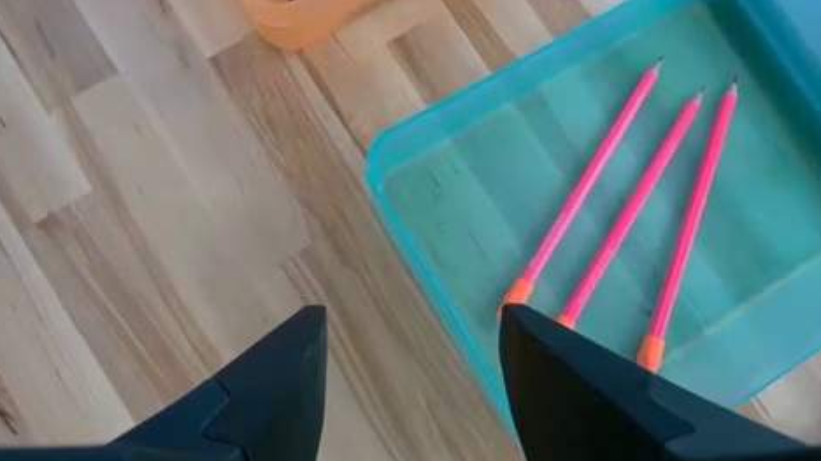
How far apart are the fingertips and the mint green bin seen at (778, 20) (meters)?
0.328 m
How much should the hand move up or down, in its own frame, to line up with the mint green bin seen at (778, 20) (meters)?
0.055 m up
